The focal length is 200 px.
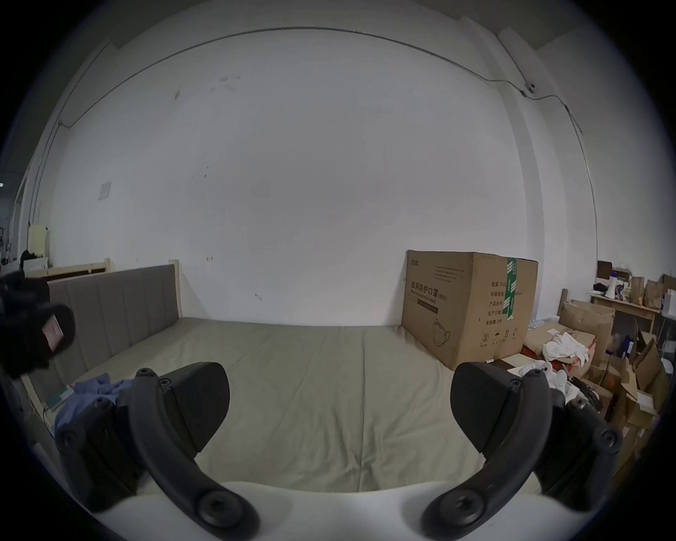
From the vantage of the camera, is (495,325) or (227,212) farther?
(227,212)

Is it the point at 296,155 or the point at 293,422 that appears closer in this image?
the point at 293,422

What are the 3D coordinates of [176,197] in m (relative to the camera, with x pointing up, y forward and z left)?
(0.498, 1.016, 1.098)

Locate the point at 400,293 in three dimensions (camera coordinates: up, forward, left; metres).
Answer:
(-0.149, 1.252, -0.408)

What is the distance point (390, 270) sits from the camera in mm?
1228

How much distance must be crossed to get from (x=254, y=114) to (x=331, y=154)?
64.3 centimetres

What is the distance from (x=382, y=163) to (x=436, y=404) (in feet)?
4.224

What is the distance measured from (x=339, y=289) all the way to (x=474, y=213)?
1.153 metres

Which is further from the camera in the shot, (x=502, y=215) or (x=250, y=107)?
(x=502, y=215)

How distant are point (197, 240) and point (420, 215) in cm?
145.5

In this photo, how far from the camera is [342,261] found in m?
1.188

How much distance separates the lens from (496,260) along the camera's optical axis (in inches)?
25.75

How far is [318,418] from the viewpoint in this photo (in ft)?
1.490

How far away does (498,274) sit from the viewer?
66.0cm

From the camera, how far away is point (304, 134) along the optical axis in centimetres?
107.6

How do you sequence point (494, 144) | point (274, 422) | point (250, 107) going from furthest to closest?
point (494, 144) > point (250, 107) > point (274, 422)

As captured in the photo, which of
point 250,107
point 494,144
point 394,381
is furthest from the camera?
point 494,144

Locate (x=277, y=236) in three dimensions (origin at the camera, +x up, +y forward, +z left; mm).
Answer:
(202, 1130, 356)

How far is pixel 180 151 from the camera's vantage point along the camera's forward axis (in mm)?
977

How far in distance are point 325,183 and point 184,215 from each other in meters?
0.959

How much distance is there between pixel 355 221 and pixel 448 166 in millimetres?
838

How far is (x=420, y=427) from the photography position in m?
0.406

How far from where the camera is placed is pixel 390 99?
109.3 centimetres
